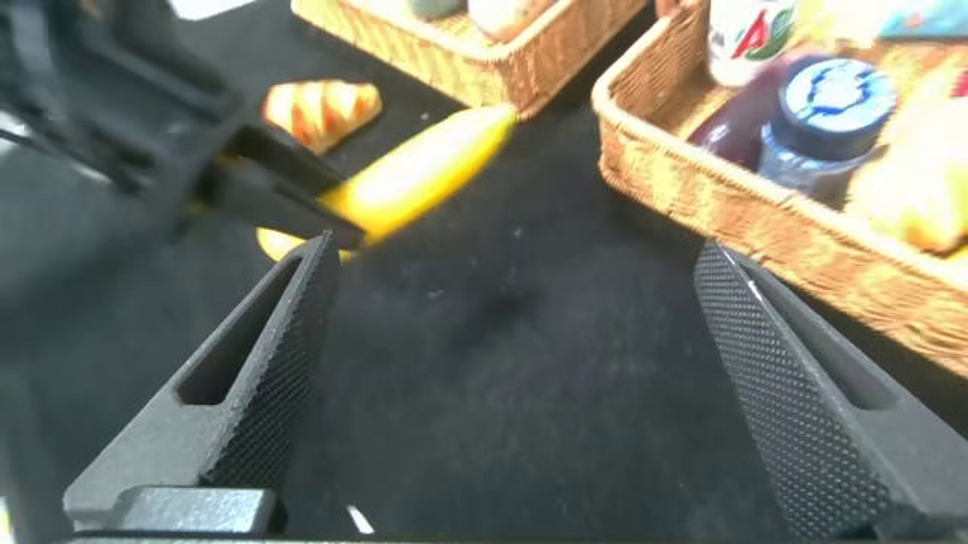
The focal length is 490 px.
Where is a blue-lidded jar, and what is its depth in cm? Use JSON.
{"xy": [838, 95], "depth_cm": 22.7}
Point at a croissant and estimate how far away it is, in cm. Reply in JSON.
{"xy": [318, 111], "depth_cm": 43.3}
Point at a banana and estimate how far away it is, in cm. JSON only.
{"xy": [409, 182], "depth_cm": 25.5}
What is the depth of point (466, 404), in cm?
30.8
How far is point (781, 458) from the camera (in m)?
0.090
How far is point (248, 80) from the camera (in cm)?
54.5
